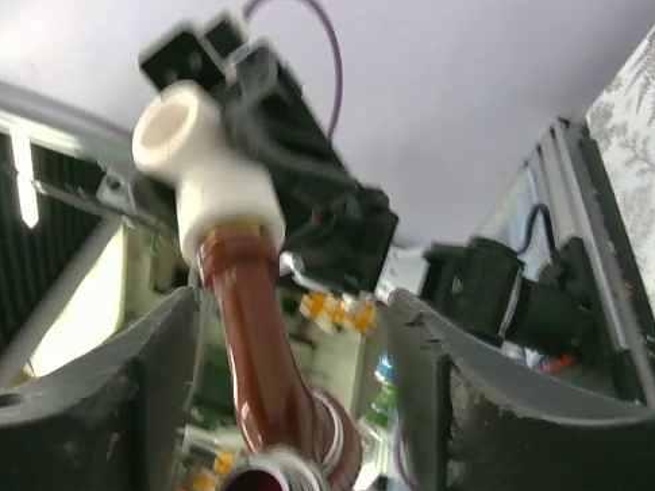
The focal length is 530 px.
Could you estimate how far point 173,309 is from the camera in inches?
4.89

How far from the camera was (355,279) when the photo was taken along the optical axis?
398 mm

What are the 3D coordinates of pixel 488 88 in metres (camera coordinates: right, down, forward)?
(0.205, -0.201, 0.684)

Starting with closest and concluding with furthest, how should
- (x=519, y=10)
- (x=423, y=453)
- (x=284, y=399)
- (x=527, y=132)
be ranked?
(x=423, y=453), (x=284, y=399), (x=519, y=10), (x=527, y=132)

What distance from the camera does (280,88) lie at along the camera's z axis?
0.255 metres

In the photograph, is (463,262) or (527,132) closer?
(463,262)

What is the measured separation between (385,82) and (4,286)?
11.384 ft

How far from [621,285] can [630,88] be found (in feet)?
0.707

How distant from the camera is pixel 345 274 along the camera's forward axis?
39.4 cm

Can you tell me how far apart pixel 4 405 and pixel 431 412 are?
0.239 feet

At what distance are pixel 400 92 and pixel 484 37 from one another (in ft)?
0.402

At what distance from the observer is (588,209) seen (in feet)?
1.832

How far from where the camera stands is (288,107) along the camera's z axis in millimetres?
259

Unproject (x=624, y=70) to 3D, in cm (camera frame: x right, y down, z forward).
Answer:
(31.5, -18.6, 57.1)

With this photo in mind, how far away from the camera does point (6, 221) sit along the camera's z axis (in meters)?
3.144

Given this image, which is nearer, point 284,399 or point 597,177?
point 284,399

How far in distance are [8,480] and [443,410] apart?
2.69 inches

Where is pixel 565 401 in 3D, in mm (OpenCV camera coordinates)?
(32, 21, 73)

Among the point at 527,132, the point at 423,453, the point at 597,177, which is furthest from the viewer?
the point at 527,132

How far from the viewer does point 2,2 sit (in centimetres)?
70.1

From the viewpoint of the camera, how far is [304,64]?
0.700m

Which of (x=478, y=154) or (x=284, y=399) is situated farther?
(x=478, y=154)

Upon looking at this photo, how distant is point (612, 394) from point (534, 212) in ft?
0.959
